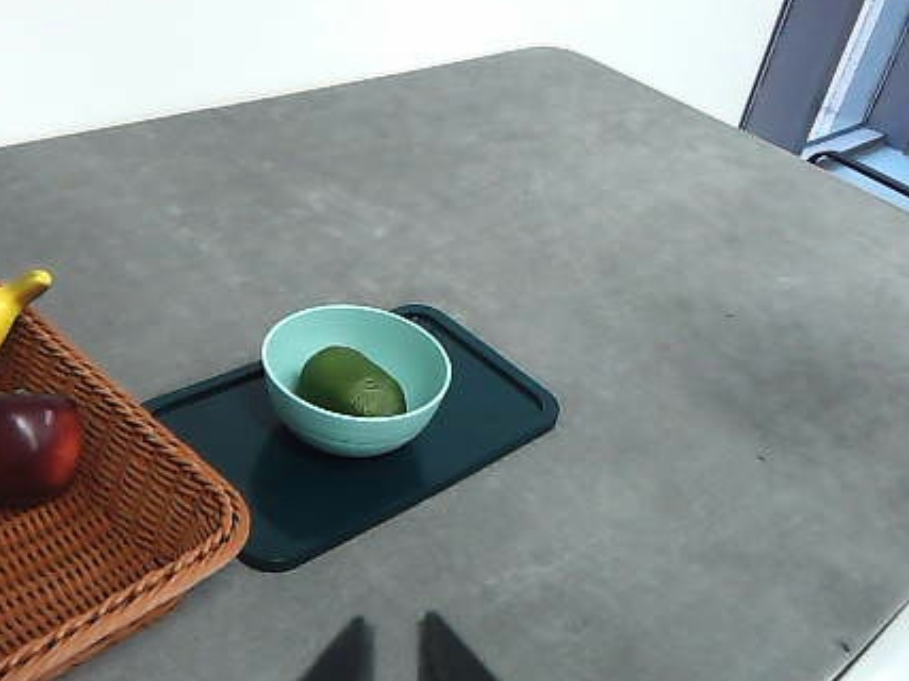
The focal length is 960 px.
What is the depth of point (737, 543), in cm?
61.9
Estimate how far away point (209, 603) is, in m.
0.522
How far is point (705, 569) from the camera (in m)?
0.597
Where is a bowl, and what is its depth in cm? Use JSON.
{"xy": [305, 339], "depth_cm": 64.8}
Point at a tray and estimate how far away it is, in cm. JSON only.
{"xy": [467, 420], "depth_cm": 67.4}
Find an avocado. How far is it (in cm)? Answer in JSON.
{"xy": [350, 384], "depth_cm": 62.1}
